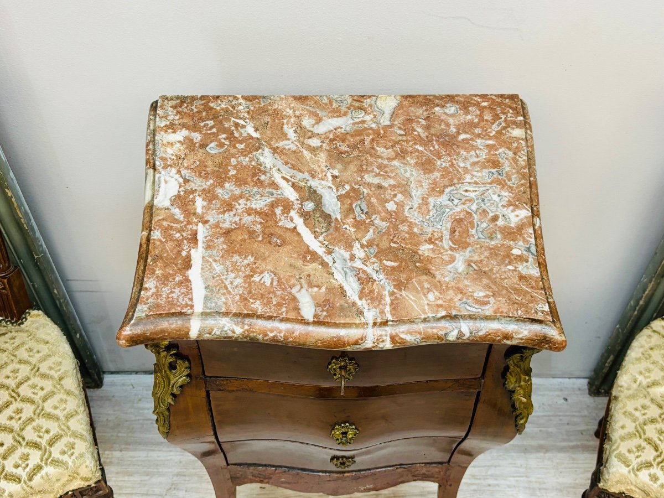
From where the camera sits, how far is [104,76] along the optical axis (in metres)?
1.05

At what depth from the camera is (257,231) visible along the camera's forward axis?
77 cm

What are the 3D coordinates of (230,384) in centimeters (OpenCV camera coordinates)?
(-15, 20, 82)

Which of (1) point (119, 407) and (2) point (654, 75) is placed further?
(1) point (119, 407)

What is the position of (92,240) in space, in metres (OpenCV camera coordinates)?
(-0.56, -0.02, 1.32)

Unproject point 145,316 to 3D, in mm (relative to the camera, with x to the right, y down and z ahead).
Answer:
(-224, 82, 680)

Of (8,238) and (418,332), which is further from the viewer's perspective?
(8,238)

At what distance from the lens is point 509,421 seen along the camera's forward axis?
0.86m

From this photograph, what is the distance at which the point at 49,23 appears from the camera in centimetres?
98

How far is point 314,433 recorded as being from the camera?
35.8 inches

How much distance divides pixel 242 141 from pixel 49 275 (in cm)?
70

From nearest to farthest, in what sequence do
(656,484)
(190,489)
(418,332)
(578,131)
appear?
(418,332) → (656,484) → (578,131) → (190,489)

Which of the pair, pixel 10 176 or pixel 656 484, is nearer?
pixel 656 484

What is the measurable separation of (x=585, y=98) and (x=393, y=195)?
515 mm

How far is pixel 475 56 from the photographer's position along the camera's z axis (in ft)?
3.37

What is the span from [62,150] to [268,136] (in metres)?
0.52

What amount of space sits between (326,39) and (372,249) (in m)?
0.46

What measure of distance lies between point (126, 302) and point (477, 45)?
3.33 feet

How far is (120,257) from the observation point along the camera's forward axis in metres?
1.36

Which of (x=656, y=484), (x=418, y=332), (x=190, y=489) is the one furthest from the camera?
(x=190, y=489)

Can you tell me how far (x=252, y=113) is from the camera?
919 mm

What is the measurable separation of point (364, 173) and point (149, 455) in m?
0.99

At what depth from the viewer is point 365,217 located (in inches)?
31.2
